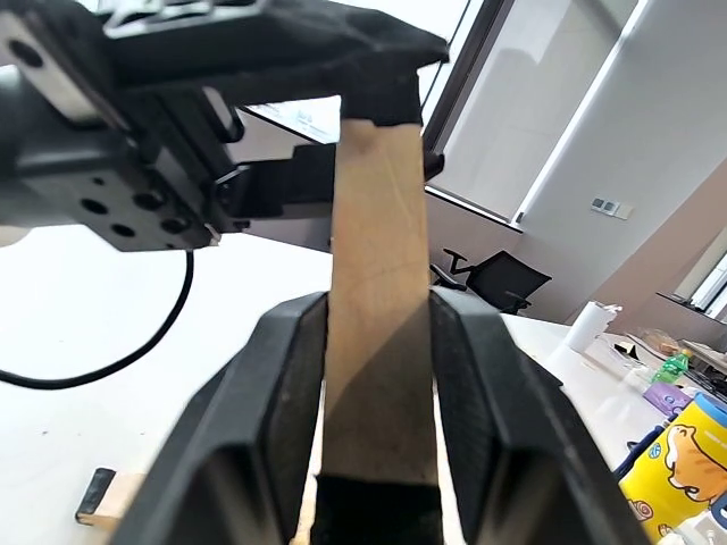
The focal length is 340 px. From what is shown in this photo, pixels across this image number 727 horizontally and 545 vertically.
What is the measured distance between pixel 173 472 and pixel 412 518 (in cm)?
5.4

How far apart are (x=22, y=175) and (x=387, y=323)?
0.128 meters

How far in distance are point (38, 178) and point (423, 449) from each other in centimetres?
14.3

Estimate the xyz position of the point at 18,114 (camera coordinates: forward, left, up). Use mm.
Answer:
(113, 118, 59)

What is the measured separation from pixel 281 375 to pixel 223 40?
93 millimetres

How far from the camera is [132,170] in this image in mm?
109

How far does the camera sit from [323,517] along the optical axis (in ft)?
0.256

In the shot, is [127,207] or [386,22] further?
[127,207]

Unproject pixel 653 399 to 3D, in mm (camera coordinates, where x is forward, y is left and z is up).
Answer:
(957, -790, -308)

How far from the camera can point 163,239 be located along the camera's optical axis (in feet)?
0.423

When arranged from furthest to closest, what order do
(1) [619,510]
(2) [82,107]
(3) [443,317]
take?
(2) [82,107]
(3) [443,317]
(1) [619,510]

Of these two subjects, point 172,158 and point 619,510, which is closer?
point 619,510

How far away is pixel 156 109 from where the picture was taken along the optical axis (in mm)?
117

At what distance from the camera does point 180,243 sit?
0.430 feet

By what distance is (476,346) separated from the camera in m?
0.065

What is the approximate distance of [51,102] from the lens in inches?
4.16

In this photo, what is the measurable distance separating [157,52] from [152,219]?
0.052 metres

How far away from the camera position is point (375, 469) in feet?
0.266

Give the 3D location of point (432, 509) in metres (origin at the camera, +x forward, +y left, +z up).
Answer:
(0.079, -0.014, -0.051)

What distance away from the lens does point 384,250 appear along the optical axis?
97mm

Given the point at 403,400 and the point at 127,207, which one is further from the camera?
the point at 127,207

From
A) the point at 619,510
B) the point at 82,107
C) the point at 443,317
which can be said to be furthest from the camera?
the point at 82,107

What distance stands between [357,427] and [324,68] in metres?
0.092
